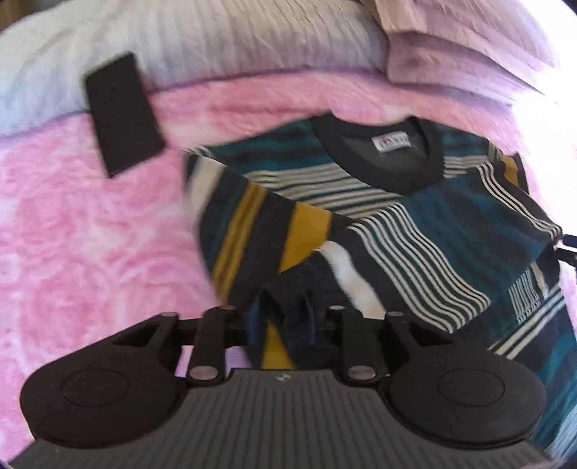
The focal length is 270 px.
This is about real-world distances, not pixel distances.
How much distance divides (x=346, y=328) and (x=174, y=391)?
58mm

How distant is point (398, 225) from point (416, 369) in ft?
0.531

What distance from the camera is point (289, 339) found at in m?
0.142

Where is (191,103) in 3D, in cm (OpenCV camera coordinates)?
(-10.8, -14.7, 27.1)

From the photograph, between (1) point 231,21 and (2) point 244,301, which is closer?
(2) point 244,301

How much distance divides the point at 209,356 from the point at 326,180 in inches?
7.78

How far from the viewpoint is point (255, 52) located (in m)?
0.280

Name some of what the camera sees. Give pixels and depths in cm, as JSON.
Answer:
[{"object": "black phone", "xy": [122, 112], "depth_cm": 22.5}, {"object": "pink rose-patterned blanket", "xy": [90, 252], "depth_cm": 18.5}, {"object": "sleeve cuff", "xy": [292, 299], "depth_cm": 14.7}, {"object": "striped sweater", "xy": [396, 224], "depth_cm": 20.2}]

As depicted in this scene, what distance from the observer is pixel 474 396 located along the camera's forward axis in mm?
41

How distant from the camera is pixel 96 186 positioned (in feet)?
0.701

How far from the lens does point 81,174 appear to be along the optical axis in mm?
216

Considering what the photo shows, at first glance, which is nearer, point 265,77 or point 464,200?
point 464,200

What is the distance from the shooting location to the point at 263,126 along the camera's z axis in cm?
26.8

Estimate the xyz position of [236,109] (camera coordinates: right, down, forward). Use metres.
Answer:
(-0.054, -0.136, 0.274)

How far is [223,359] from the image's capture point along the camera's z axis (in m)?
0.067

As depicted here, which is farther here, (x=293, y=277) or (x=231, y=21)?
(x=231, y=21)

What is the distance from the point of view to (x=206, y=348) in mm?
71

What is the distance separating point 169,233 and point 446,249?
0.234 metres
